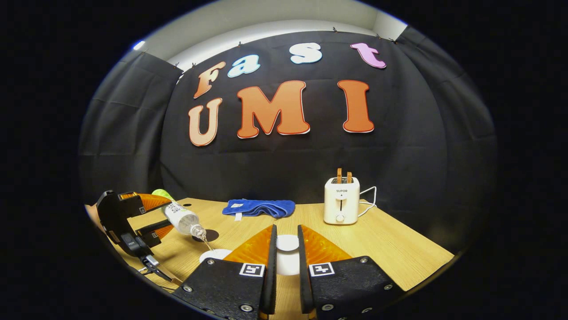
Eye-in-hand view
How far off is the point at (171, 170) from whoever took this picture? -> The range from the camera to the point at (171, 170) is 79.8 cm.
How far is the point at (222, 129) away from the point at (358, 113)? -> Measured in 3D, the distance from the point at (222, 129) to the point at (358, 113) is 69.6 cm.
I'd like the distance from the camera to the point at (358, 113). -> From the look of it, the point at (358, 113) is 52.4 cm from the camera.
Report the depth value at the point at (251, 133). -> Seen from the camera, the point at (251, 133) lies at a depth of 66.7 cm.
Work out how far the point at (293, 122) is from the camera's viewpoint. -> The distance from the camera to the point at (293, 122) comes out to 61.5 cm.
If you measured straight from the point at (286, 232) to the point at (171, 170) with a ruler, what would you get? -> The vector from the point at (286, 232) to the point at (171, 170) has a length of 95.1 cm.
